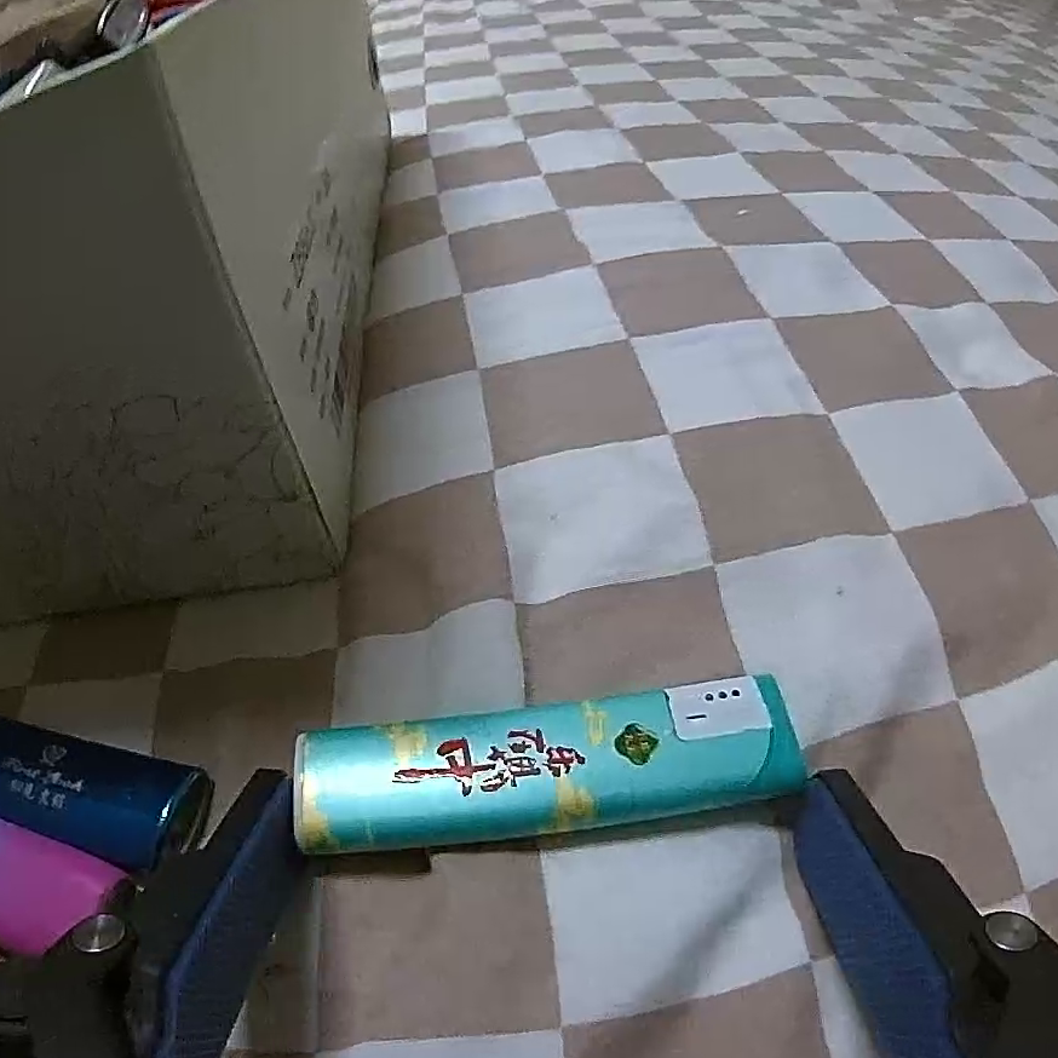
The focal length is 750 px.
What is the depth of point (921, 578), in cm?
13.2
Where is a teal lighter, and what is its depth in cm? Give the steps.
Location: (690, 747)
Edges: (538, 707), (554, 831)
Size in the image = sqrt((554 - 538)**2 + (831 - 707)**2) = 125 px
Actual size ~ 1.9 cm
Distance from the camera = focal length * actual size / size in the image = 750 * 1.9 / 125 = 11.4 cm
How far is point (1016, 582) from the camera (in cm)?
12.9
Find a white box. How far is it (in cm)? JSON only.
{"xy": [58, 364], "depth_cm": 9.9}
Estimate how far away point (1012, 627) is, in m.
0.123
